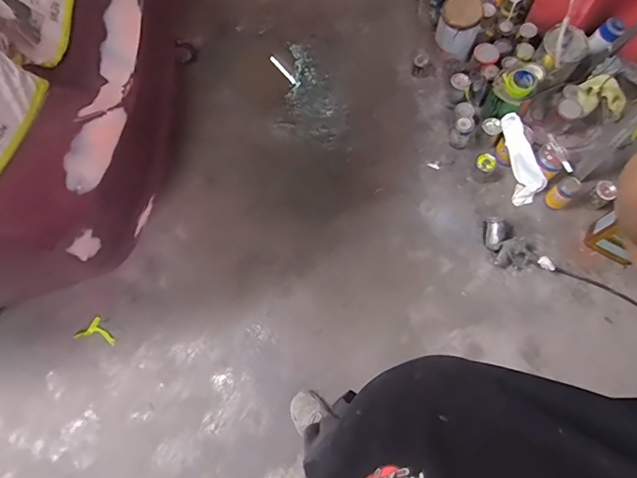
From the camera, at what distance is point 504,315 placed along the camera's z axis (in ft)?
4.517

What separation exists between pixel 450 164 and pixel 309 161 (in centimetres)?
51.9

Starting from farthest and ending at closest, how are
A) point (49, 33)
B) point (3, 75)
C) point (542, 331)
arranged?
point (542, 331) > point (49, 33) > point (3, 75)

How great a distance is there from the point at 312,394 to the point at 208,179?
84.0 centimetres

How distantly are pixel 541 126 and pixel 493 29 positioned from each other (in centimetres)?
41.1

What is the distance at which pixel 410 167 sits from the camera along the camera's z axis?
5.116 feet

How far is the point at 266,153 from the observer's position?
162.5 cm

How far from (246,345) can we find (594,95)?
1.368 metres

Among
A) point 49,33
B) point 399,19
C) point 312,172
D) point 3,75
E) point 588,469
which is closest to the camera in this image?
point 588,469

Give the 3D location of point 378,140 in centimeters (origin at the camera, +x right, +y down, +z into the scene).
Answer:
(22.4, -36.6, 159.2)

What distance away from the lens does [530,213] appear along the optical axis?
57.88 inches

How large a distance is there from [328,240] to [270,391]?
22.26 inches

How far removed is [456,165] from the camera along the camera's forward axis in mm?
1538

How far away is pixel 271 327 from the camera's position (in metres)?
1.446

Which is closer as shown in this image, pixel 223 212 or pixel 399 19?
pixel 223 212

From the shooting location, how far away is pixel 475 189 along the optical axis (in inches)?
59.62

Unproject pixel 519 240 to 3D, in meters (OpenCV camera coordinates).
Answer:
(0.664, 0.004, 1.389)

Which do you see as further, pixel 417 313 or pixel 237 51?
pixel 237 51

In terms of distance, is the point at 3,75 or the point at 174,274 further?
the point at 174,274

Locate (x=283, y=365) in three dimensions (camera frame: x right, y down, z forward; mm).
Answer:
(-111, 411, 1417)

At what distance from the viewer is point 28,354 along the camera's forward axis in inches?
56.78

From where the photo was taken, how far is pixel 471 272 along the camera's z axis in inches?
57.08

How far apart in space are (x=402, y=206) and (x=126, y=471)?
1.199m
